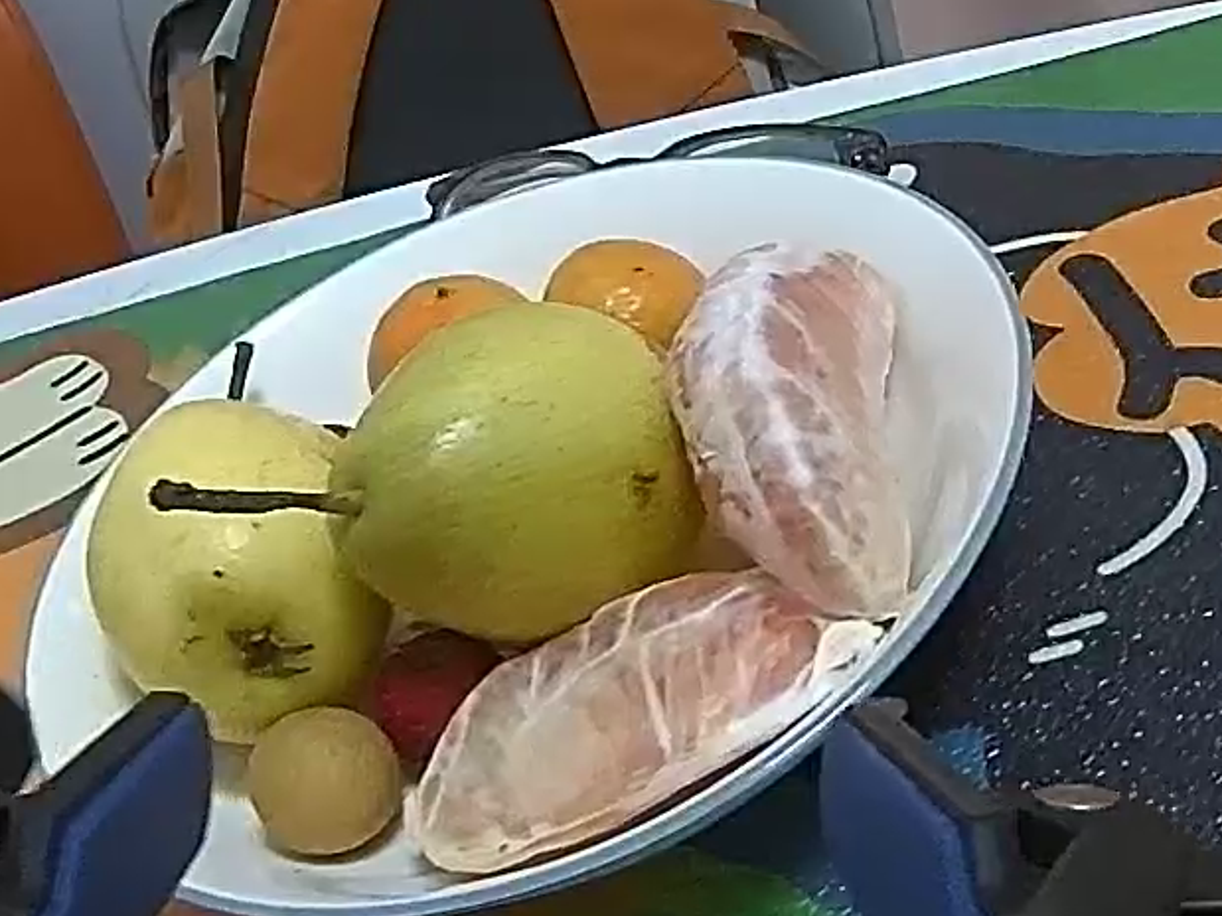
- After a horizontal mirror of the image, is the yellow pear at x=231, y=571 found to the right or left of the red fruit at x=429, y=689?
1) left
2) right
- 2) right
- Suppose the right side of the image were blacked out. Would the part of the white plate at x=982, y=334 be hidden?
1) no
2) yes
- 2) yes
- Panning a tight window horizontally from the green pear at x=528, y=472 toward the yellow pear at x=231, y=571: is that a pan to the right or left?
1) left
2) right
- 1) left
